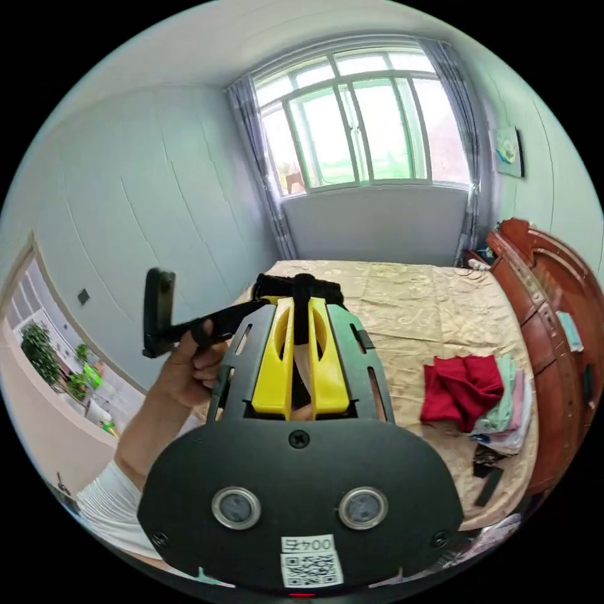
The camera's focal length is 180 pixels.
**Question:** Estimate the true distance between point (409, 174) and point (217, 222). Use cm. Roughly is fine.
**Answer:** It's about 304 cm.

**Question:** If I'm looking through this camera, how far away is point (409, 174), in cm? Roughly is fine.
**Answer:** It's 190 cm away.

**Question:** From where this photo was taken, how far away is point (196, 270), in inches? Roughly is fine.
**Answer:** Looks like 92 in.

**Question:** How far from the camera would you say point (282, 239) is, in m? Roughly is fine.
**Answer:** Somewhere near 3.42 m.

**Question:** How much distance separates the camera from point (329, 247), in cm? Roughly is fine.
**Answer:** Somewhere near 314 cm.

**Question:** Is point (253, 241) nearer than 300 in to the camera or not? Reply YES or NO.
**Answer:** YES

